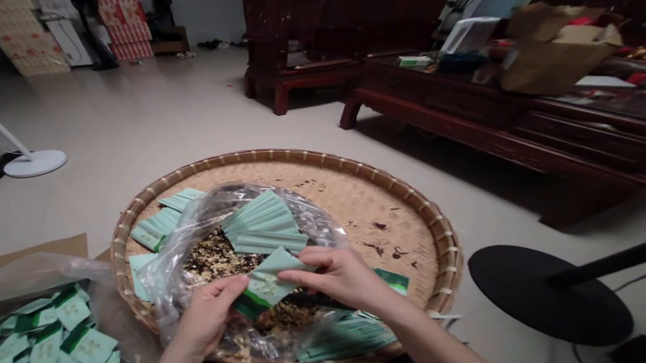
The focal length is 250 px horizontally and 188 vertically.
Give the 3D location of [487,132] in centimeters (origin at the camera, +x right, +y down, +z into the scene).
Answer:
(68.0, -27.7, 142.2)

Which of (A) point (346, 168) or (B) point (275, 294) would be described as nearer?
(B) point (275, 294)

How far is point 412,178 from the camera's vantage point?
67.69 inches

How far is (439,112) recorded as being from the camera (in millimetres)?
1530

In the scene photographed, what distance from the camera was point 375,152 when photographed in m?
1.809

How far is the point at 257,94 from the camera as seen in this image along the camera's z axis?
2310 mm

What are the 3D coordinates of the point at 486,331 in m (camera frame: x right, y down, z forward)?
(0.467, 0.601, 0.897)

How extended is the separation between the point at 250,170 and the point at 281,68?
4.849 feet

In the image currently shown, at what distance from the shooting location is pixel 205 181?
692mm

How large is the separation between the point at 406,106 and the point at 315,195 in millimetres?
1189

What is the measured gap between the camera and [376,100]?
1766mm

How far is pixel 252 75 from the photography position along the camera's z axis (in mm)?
2174

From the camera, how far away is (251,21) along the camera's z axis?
1987 millimetres

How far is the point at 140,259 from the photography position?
1.376 feet

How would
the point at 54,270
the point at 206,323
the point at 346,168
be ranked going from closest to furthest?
the point at 206,323 → the point at 54,270 → the point at 346,168

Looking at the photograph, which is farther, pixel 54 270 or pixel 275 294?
pixel 54 270

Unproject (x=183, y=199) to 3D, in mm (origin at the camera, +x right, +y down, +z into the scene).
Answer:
(-363, 62, 587)

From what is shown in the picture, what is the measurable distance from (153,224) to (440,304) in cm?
54.7

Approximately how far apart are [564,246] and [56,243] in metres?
1.791

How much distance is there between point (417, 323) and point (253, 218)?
27.3 cm

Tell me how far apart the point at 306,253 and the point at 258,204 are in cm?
17.5

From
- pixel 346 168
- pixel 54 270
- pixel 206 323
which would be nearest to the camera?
pixel 206 323
